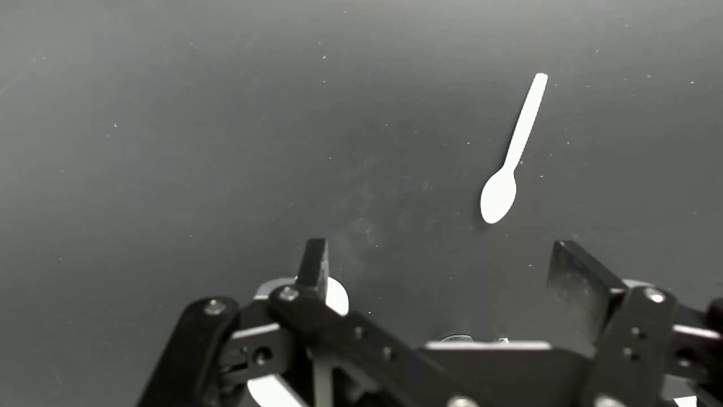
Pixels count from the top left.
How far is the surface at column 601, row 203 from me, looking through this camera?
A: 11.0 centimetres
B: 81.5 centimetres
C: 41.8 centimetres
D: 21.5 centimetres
C
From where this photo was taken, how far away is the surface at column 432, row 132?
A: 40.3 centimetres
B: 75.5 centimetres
A
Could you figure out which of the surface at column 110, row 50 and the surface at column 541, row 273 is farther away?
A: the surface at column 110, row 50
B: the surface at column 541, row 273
B
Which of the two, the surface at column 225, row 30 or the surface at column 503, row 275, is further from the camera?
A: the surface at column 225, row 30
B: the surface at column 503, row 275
B
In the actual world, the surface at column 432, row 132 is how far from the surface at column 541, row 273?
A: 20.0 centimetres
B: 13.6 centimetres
A
